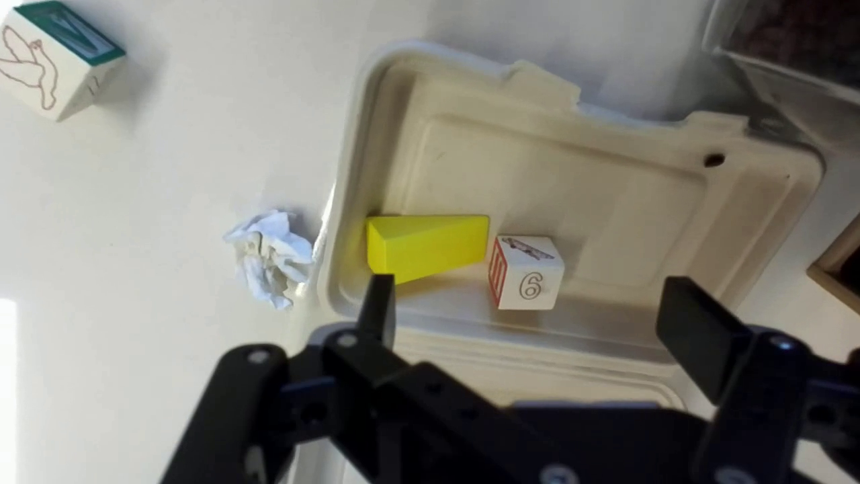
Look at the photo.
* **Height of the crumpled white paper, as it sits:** 3.4 centimeters
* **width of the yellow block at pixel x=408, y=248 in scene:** 3.1 centimeters
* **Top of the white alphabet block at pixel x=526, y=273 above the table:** 3.6 centimeters
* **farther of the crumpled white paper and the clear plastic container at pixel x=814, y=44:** the crumpled white paper
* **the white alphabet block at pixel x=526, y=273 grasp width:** 4.0 centimeters
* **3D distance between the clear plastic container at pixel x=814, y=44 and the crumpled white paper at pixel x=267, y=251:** 23.0 centimeters
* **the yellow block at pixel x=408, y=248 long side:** 6.4 centimeters
